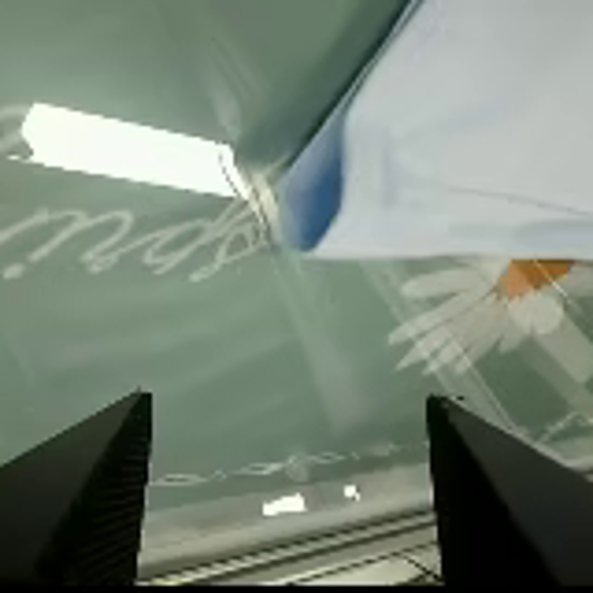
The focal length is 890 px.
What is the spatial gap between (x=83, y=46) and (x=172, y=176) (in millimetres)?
40

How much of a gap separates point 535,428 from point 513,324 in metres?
0.127

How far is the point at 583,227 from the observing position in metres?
0.297

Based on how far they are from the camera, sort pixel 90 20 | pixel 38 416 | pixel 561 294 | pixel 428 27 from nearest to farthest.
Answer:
pixel 90 20 < pixel 428 27 < pixel 38 416 < pixel 561 294

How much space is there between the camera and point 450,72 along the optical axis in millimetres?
206

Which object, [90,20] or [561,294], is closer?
[90,20]

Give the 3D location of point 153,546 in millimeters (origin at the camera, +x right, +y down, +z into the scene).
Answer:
(-53, 93, 333)

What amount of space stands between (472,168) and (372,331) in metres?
0.069

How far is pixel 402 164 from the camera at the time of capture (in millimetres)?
223

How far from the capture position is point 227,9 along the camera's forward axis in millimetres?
165

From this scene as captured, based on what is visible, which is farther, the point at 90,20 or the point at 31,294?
the point at 31,294

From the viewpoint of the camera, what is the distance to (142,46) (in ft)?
0.533

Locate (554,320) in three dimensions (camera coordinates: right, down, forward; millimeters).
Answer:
(101, 9, 349)

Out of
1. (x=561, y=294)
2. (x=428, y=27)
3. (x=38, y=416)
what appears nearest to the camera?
(x=428, y=27)

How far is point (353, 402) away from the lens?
320 millimetres

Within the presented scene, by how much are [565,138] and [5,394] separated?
0.166 metres

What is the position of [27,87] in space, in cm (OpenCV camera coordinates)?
(-4.8, -3.7, 15.8)

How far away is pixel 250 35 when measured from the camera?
6.77 inches

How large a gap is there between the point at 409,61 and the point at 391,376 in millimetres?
145

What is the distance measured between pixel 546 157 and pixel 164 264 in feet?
0.376

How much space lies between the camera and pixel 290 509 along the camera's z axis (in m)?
0.371

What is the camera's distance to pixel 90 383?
23.6 centimetres

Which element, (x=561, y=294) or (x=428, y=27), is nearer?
(x=428, y=27)
